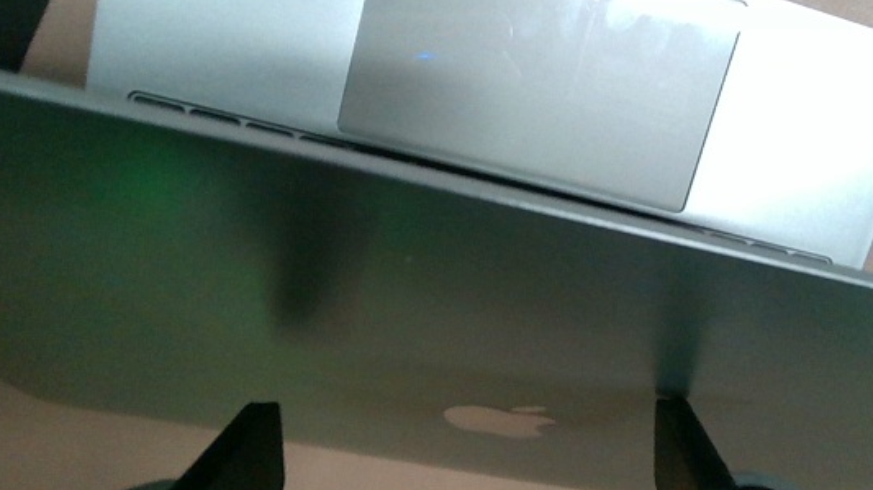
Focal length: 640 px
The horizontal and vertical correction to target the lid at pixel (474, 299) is 0.004 m right and 0.045 m up.
